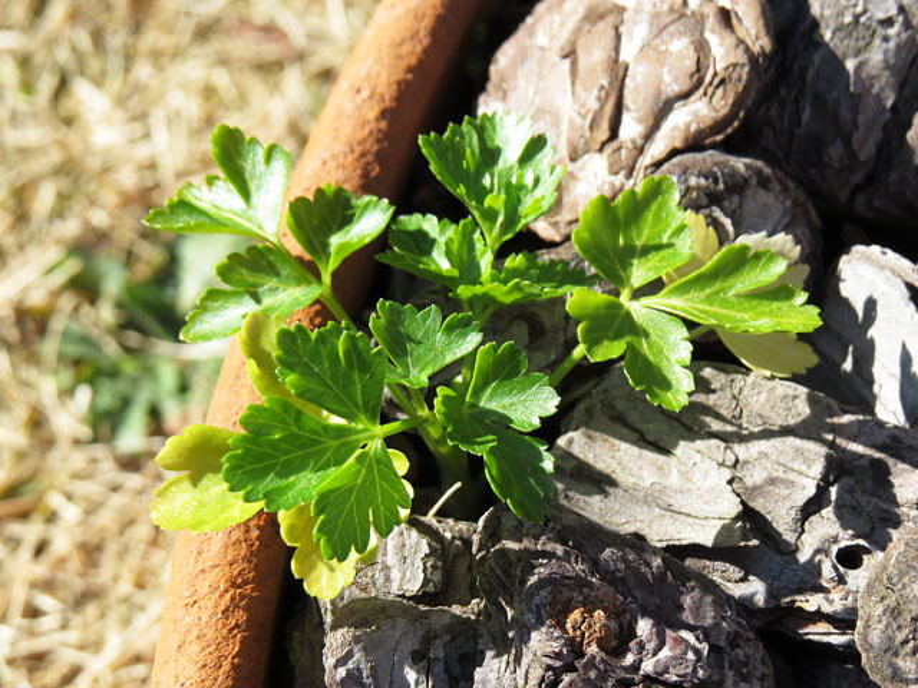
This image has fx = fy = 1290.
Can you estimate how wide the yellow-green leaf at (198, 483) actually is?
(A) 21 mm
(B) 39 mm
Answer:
A
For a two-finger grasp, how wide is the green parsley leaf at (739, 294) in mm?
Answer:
18 mm
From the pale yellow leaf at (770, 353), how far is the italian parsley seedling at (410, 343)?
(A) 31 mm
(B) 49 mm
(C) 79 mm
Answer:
C
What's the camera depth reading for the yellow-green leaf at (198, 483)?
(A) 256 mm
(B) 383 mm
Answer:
A
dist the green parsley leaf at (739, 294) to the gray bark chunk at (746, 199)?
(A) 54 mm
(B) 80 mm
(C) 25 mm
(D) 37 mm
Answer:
D
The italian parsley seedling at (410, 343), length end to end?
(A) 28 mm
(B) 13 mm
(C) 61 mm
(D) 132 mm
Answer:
D
